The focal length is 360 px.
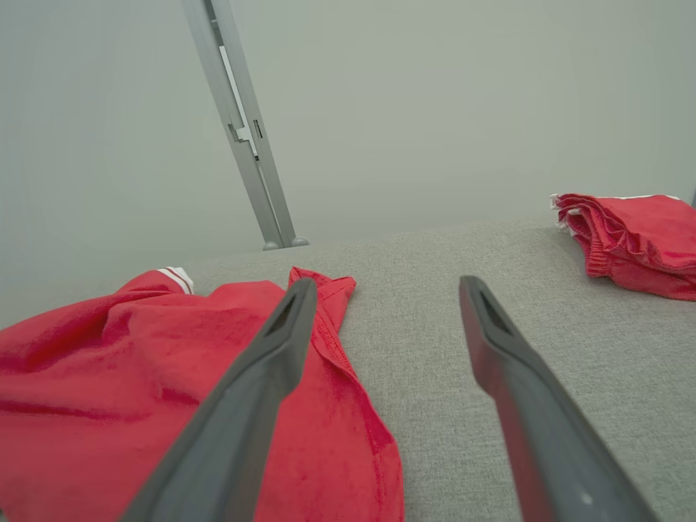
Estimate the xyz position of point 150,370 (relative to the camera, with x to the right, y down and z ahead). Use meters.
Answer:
(-0.127, 0.071, 0.237)

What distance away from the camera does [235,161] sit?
75.2cm

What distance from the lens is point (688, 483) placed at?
0.517 ft

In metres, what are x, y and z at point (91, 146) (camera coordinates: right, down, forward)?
(-0.520, -0.234, 0.748)

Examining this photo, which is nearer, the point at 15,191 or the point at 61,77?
the point at 61,77

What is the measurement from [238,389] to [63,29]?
0.88 meters

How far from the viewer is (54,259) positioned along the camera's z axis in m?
0.88

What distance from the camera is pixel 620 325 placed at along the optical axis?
0.25 meters

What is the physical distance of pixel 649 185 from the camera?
0.73 metres

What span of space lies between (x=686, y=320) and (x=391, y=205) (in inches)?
23.00

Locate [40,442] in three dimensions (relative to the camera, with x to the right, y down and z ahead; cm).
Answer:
(-18.9, 11.2, 22.4)

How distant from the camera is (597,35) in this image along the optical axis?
60.9cm

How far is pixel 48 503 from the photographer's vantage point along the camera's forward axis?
192 millimetres

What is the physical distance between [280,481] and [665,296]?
315 millimetres

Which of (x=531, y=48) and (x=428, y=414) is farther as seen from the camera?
(x=531, y=48)

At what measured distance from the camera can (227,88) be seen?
2.256 feet

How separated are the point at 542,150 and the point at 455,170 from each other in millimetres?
183

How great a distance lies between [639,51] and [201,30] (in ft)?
2.66

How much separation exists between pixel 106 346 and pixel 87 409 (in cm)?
5.4

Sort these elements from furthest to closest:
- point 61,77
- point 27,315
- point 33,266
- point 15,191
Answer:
point 33,266 > point 15,191 > point 61,77 > point 27,315

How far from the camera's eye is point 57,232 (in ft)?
2.77

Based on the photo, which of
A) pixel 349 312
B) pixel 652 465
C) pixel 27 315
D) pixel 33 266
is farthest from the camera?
pixel 33 266

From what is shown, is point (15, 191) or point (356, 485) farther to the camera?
point (15, 191)
